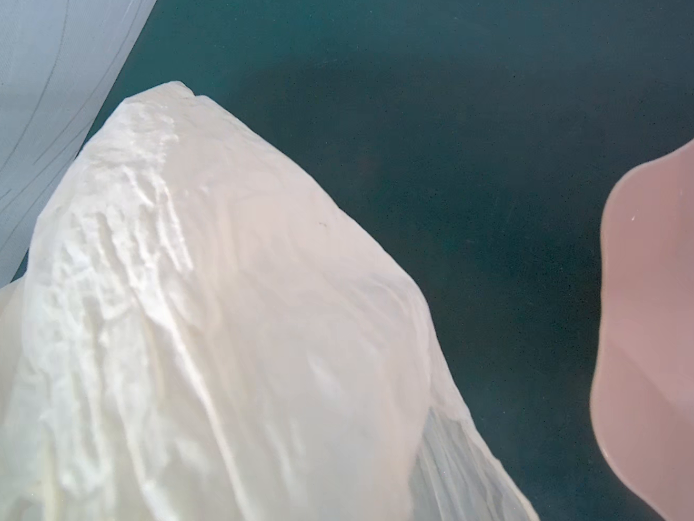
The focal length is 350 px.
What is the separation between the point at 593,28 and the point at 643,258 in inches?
6.58

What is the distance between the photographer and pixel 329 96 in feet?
1.050

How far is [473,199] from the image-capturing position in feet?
0.820

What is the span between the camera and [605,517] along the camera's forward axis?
0.638 feet

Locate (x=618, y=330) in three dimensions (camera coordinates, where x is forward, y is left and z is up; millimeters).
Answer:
(158, -121, -29)

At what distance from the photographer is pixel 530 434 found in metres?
0.215

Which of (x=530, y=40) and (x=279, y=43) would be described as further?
(x=279, y=43)

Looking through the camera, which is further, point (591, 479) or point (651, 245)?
point (591, 479)

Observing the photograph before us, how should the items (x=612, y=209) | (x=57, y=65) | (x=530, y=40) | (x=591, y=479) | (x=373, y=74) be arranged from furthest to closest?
1. (x=57, y=65)
2. (x=373, y=74)
3. (x=530, y=40)
4. (x=591, y=479)
5. (x=612, y=209)

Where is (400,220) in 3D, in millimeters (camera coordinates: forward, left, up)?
(272, -42, 29)

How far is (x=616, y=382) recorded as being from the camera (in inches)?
5.93

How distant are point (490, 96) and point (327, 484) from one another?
264 mm

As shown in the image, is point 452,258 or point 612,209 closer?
point 612,209

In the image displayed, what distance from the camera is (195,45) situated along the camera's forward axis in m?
0.419

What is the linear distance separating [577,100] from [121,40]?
552 mm

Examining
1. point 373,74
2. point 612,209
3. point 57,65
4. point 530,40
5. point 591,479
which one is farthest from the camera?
point 57,65

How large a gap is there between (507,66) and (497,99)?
0.082 ft

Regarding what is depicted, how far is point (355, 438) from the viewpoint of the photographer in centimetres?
10.5

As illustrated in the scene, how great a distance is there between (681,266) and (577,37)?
0.534ft

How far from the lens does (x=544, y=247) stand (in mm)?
226

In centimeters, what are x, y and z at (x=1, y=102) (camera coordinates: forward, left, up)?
(42.3, 41.6, 17.8)

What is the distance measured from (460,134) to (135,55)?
0.465 metres

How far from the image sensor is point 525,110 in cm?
24.3
